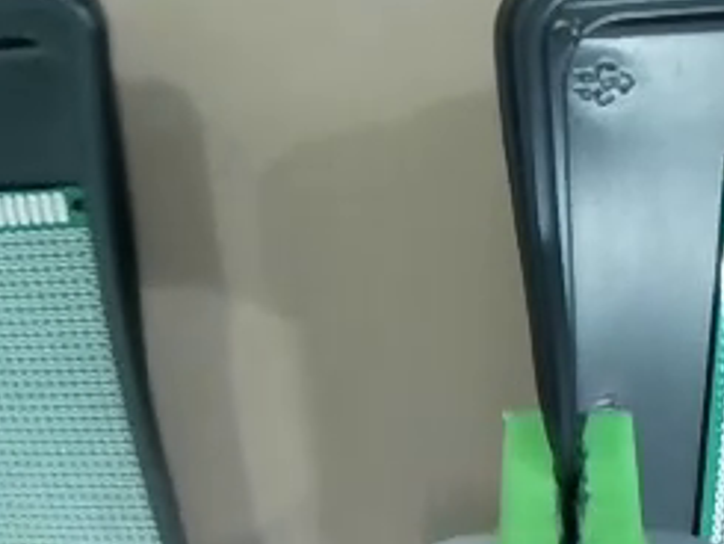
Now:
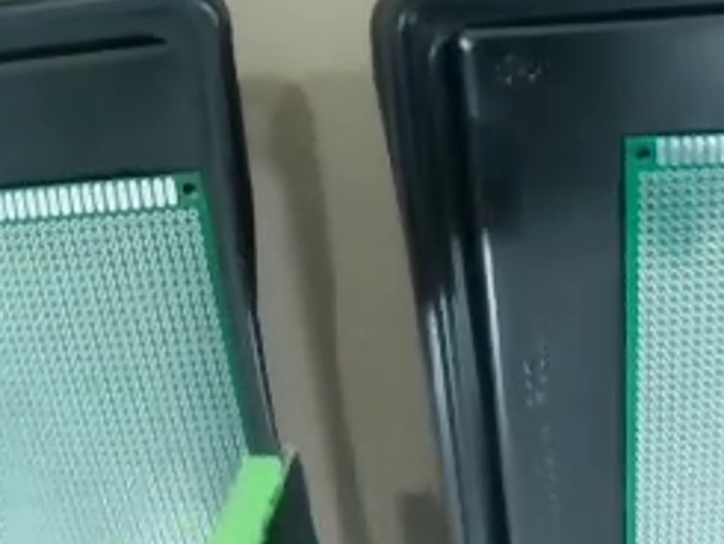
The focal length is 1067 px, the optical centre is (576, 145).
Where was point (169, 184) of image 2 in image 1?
[58, 199]
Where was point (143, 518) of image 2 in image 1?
out of view
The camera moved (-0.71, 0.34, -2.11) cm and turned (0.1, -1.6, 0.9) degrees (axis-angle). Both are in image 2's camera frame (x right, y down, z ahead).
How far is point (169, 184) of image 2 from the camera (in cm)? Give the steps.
In image 1: (58, 199)
Lens distortion: too large to triangulate
Estimated depth ≈ 19.4 cm
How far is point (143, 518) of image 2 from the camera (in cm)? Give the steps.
In image 1: out of view, so can't triangulate
Estimated depth ≈ 21.5 cm
